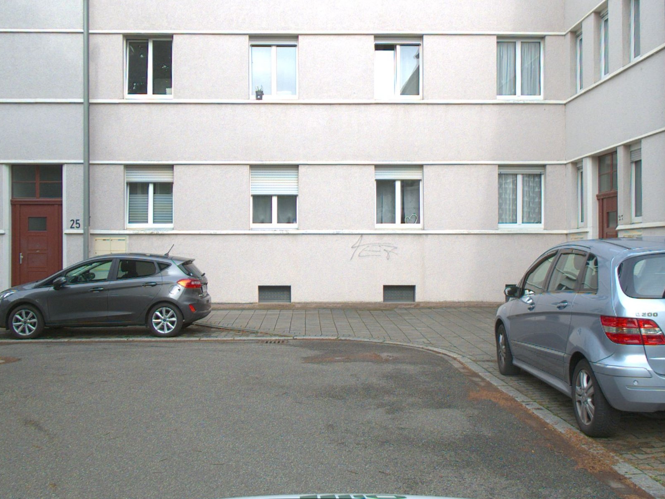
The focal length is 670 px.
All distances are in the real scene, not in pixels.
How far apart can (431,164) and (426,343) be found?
247 inches

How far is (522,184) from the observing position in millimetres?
16686

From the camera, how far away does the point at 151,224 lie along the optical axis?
16.3m

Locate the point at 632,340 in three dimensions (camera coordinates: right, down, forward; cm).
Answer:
(233, 67, 527)

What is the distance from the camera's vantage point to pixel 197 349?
10494mm

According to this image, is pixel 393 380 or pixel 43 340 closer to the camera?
pixel 393 380

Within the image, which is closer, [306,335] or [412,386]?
[412,386]

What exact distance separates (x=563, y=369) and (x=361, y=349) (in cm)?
443

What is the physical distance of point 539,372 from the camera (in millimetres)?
7246

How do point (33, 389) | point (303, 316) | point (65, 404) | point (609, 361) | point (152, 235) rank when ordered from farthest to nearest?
1. point (152, 235)
2. point (303, 316)
3. point (33, 389)
4. point (65, 404)
5. point (609, 361)

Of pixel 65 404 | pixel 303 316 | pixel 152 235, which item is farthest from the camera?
pixel 152 235

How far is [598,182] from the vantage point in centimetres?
1521

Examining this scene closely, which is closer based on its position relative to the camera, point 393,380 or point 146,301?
point 393,380

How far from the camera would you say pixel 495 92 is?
16421mm

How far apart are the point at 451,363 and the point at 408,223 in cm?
792

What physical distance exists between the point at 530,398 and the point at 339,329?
19.4ft

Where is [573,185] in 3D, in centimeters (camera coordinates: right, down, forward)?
(577, -146, 1620)

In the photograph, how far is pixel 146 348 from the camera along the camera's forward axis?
1059cm

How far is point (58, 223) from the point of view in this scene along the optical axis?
52.8 ft

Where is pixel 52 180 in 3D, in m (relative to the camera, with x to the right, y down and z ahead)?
(-7.98, -1.86, 18.92)

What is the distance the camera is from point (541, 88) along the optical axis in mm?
16640

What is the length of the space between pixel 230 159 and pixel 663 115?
929 cm

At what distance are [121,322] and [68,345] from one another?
108 cm
